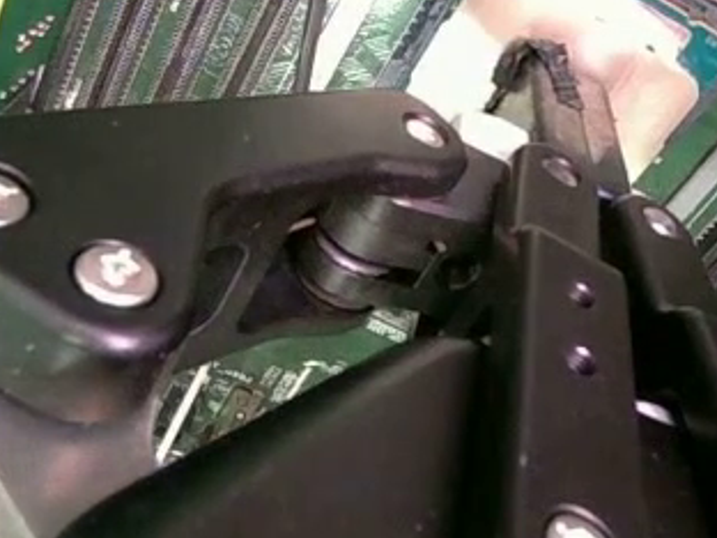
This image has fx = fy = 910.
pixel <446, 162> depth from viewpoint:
11.3 centimetres.
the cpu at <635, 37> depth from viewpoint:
14.1 centimetres.
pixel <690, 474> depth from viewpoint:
8.8 centimetres.
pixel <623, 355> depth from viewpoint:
8.9 centimetres.
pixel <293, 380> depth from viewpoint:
21.7 centimetres.
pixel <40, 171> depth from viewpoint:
8.2 centimetres.
